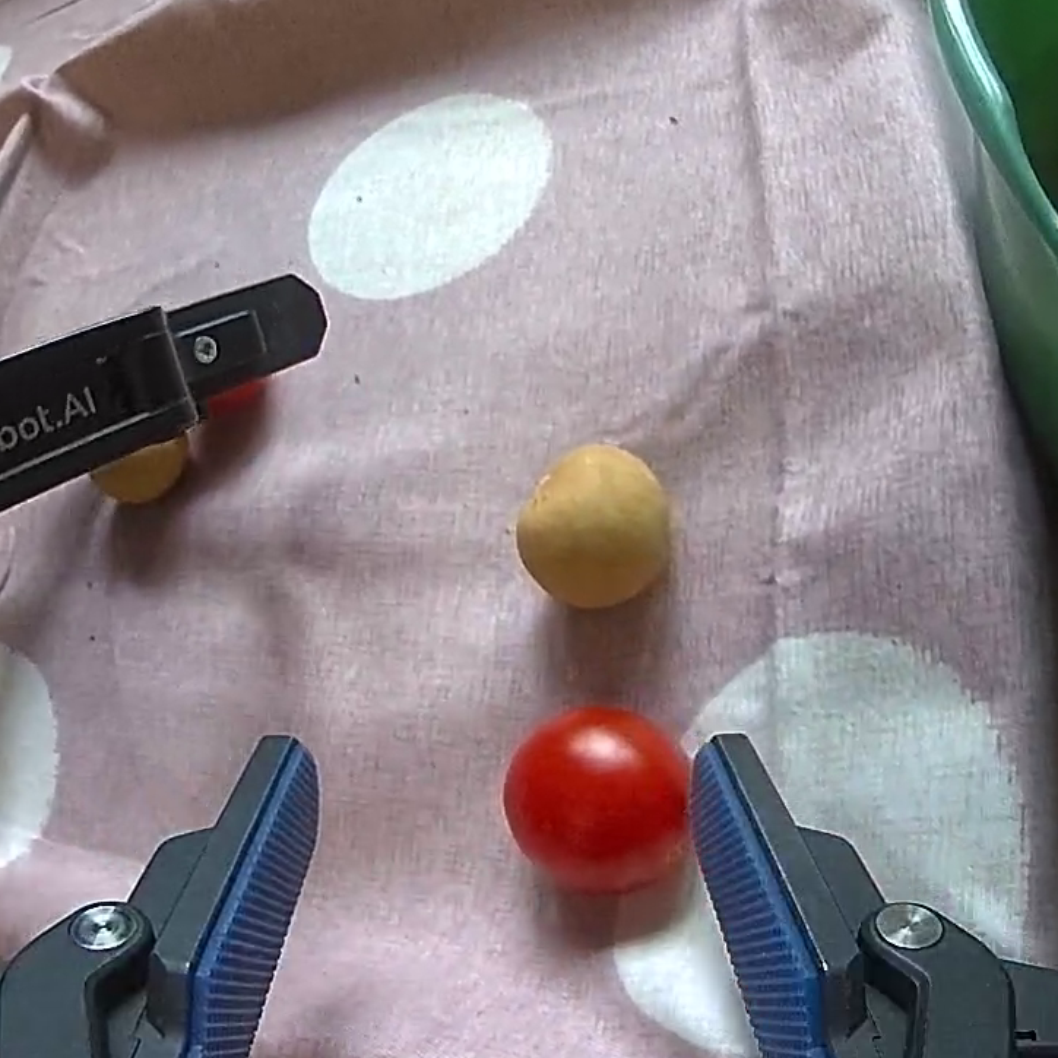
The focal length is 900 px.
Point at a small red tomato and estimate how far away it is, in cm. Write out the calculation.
Location: (596, 789)
Endpoints: (594, 892), (598, 706)
Apparent span = √((598 - 594)² + (892 - 706)²) = 186 px
Actual span ≈ 2.8 cm
Depth = focal length · actual span / apparent span = 900 · 2.8 / 186 = 13.5 cm
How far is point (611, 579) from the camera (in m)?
0.147
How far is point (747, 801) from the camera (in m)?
0.100
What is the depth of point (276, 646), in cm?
18.2
